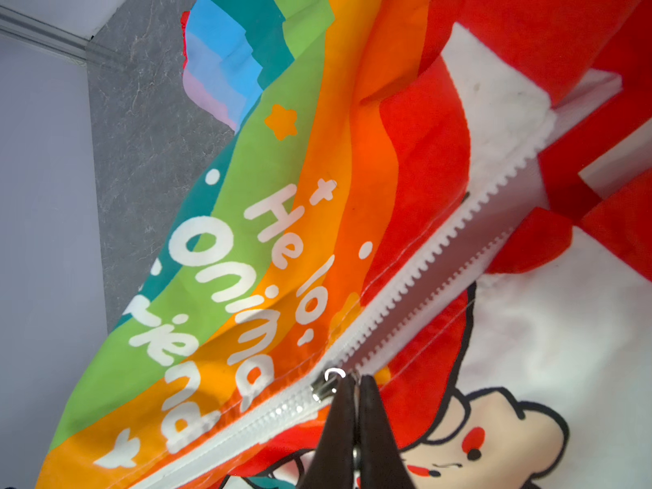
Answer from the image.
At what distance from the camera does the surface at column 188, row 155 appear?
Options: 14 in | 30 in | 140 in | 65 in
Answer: 14 in
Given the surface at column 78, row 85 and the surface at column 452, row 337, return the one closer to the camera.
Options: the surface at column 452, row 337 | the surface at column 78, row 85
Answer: the surface at column 452, row 337
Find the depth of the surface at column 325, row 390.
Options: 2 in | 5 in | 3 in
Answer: 5 in
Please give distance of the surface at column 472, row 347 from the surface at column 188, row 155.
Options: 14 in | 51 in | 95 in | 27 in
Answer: 14 in
